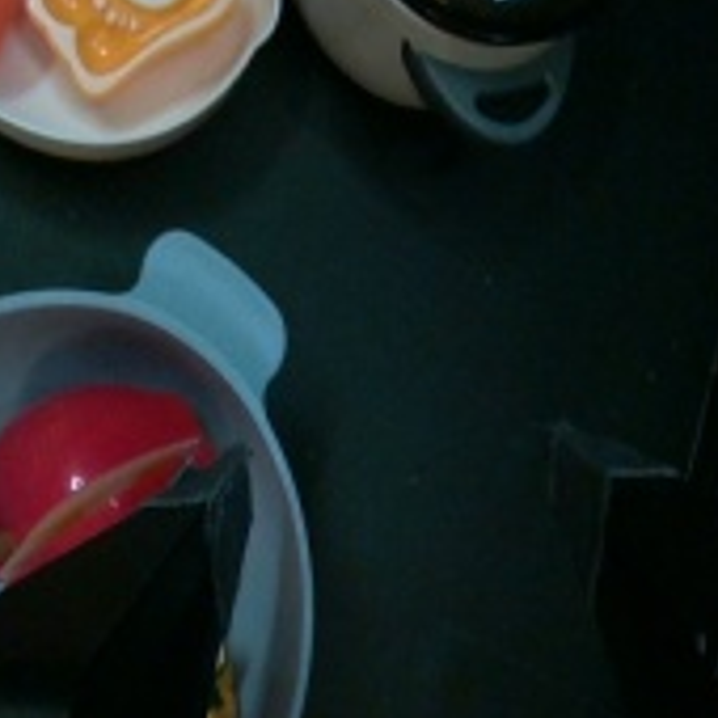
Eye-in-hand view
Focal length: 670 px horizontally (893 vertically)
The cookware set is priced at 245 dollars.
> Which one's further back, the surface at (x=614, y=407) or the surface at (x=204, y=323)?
Checking the surface at (x=614, y=407) against the surface at (x=204, y=323), the farther from the camera turns out to be the surface at (x=614, y=407).
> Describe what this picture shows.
Gripper jaws reach over a dark surface with a blue-grey bowl holding a shiny red item, a white dish with a toast-like piece, and part of a light-coloured pot.
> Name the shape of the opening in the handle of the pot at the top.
Rounded, roughly oval
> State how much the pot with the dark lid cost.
The photo can't show what the pot cost, so I can't tell.
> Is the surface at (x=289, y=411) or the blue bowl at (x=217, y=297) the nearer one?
Comparing how far the surface at (x=289, y=411) and the blue bowl at (x=217, y=297) are from the camera, the nearer is the blue bowl at (x=217, y=297).
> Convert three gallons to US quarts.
12 quarts
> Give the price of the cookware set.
245 dollars
